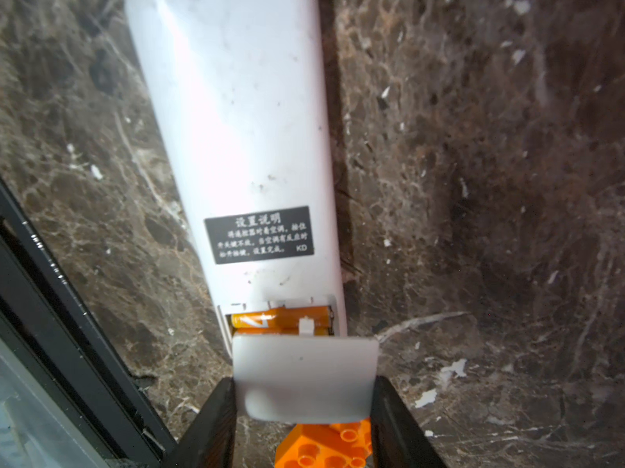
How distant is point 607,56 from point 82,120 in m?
0.180

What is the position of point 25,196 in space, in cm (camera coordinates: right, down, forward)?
(-12.3, -1.5, 10.7)

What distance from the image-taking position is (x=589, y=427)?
0.490ft

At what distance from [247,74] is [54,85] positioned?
0.254 feet

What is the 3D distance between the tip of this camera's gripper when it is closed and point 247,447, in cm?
11.0

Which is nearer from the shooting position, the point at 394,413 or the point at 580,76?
the point at 394,413

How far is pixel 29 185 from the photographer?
0.346 ft

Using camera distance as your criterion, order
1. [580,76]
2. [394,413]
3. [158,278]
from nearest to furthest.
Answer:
[394,413], [580,76], [158,278]

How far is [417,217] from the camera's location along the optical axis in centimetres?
10.9

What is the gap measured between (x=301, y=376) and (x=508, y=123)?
4.25 inches

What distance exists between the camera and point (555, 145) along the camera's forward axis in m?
0.099

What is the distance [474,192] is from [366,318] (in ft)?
0.222

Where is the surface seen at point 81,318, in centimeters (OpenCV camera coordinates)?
(-11.9, 4.1, 12.9)

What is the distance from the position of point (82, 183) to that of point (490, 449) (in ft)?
0.828

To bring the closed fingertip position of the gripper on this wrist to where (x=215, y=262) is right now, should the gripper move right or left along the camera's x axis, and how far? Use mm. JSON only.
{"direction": "left", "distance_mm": 31}

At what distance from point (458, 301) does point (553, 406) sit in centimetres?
8.9

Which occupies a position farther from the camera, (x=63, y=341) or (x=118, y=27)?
(x=63, y=341)

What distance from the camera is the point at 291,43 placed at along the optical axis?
0.240 feet

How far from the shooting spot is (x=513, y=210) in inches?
4.22

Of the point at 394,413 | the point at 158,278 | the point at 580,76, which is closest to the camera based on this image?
the point at 394,413

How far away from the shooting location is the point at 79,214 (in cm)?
11.0

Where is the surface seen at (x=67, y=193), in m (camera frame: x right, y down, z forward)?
(-0.103, -0.016, 0.107)

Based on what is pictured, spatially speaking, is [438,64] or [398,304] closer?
[438,64]

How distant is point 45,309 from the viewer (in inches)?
4.98

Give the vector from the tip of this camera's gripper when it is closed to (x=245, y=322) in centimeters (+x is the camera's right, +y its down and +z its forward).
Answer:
(-2.3, -1.8, 1.7)

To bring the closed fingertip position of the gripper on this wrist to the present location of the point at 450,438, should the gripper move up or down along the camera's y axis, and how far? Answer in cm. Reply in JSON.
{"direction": "down", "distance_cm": 6.0}

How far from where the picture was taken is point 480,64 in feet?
0.296
